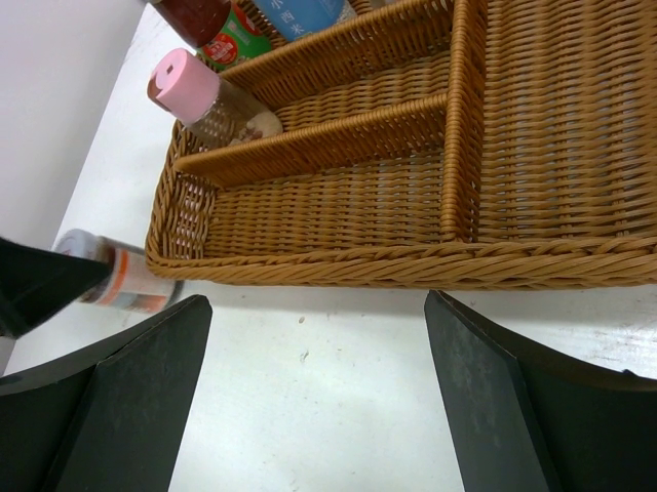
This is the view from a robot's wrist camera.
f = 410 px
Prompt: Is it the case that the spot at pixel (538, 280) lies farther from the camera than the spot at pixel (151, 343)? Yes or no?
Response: Yes

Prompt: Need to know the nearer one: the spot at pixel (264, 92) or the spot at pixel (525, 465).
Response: The spot at pixel (525, 465)

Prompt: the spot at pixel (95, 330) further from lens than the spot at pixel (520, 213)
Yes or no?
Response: Yes

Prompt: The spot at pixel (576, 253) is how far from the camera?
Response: 16.4 centimeters

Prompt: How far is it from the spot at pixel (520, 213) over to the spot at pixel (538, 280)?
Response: 4.4 centimeters

